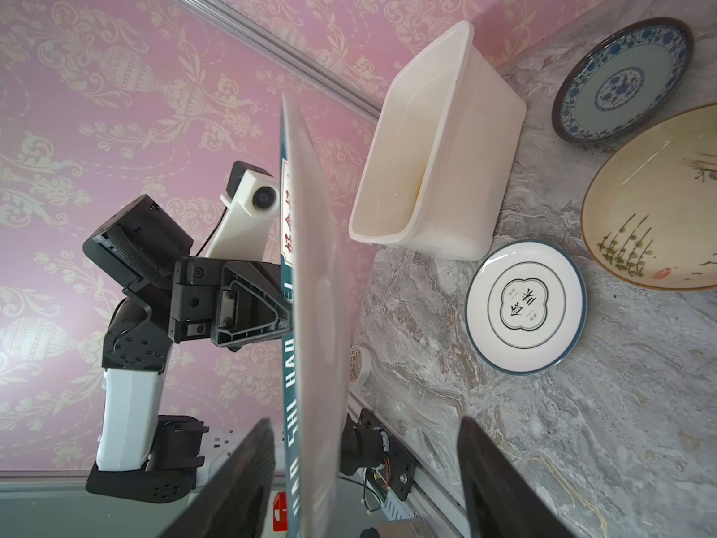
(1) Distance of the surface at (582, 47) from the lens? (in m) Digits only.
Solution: 0.460
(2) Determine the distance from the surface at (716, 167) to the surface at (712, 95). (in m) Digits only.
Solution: 0.084
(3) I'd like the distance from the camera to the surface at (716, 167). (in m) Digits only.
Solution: 0.291
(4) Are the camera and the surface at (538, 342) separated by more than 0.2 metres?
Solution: yes
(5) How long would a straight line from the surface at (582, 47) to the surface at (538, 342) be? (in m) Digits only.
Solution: 0.431
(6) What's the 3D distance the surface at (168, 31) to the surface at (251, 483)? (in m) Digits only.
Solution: 0.897
